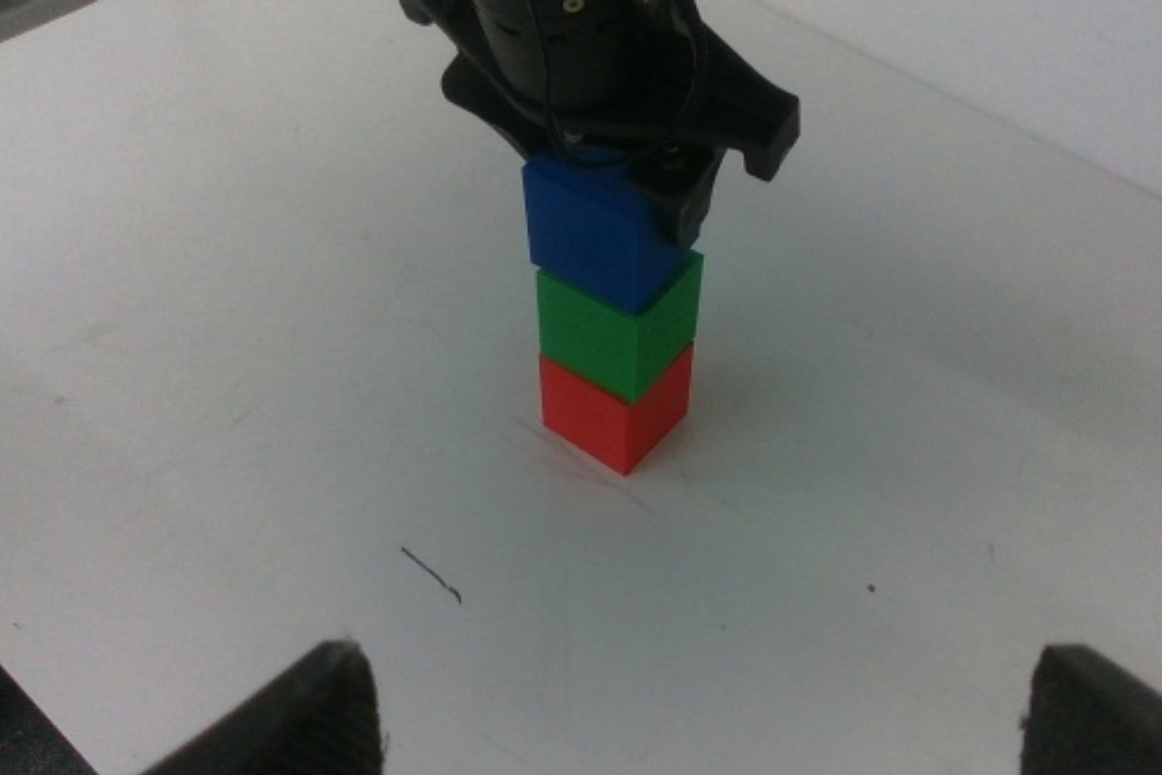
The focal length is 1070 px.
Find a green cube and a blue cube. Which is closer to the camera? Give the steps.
Green cube: pixel (614, 345), depth ~ 43.1 cm
Blue cube: pixel (597, 246), depth ~ 38.9 cm
Comparison: 38.9 < 43.1
Closer: blue cube
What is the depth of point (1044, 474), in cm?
52.2
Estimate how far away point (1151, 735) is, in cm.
9.5
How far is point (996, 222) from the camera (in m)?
0.639
